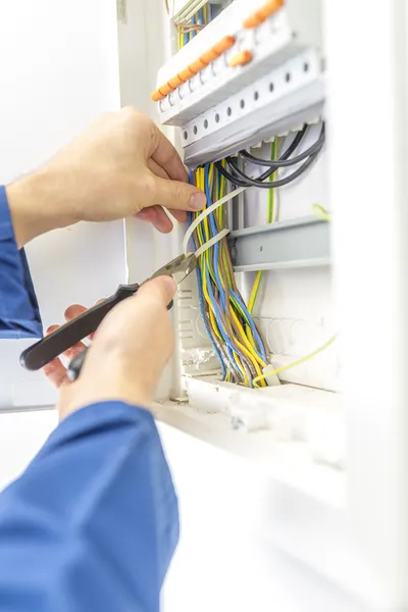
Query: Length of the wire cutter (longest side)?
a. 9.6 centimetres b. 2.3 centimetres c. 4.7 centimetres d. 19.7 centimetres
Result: d
